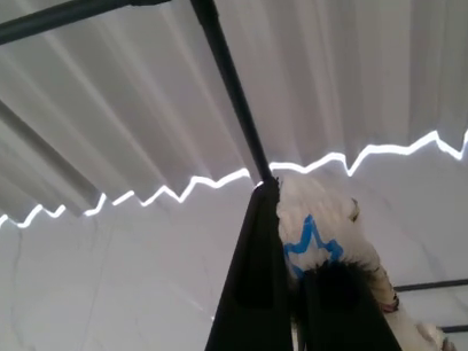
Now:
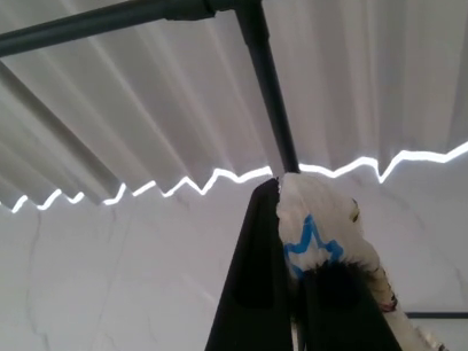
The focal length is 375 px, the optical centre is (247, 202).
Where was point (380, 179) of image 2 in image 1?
[349, 172]
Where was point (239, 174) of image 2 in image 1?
[216, 180]
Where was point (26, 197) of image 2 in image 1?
[6, 217]
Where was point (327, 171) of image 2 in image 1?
[299, 167]
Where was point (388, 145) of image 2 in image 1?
[354, 140]
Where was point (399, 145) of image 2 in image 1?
[365, 139]
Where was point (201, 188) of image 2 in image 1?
[179, 196]
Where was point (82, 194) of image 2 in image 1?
[63, 207]
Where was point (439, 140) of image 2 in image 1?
[401, 133]
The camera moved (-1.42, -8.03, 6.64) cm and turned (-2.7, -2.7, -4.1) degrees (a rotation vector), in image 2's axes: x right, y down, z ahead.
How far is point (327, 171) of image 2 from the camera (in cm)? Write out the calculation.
In image 1: (299, 167)
Lens distortion: small
Without the rotation = (299, 167) rotated by (2.7, 2.7, 4.1) degrees = (321, 153)
Parallax in y = 153 − 171 = -18 px
Pixels from centre = 153 − 202 = -49 px
Depth = (focal length × move down − pixels from centre × move ahead) / parallax = (375 × (-8.03) − (-49) × 6.64) / (-18) = (-3011.25 − (-325.36)) / (-18) = -2685.89 / (-18) = 149.2 cm
